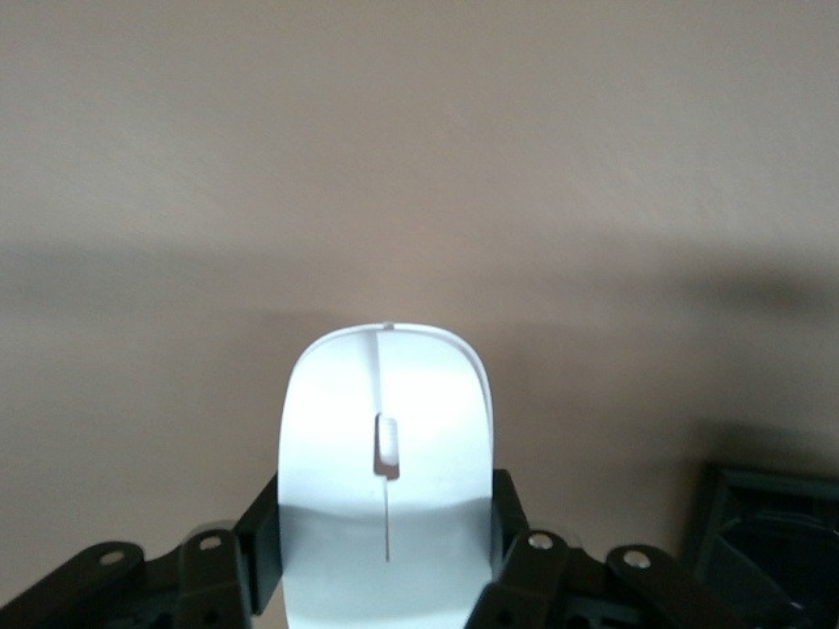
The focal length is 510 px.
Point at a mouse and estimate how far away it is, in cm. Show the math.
Pixel: (386, 457)
Edge pixels: (278, 475), (490, 475)
Size in pixels = 490 - 278 = 212 px
Real size ≈ 5.6 cm
Depth = focal length × real size / size in pixels = 510 × 5.6 / 212 = 13.5 cm
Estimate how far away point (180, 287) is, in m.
0.209
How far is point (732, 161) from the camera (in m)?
0.208
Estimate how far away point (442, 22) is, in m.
0.197
